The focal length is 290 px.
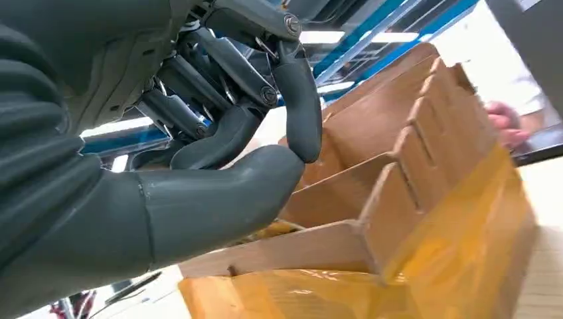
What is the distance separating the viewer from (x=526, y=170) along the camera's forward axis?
0.984 feet

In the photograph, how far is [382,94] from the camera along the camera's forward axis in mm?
218
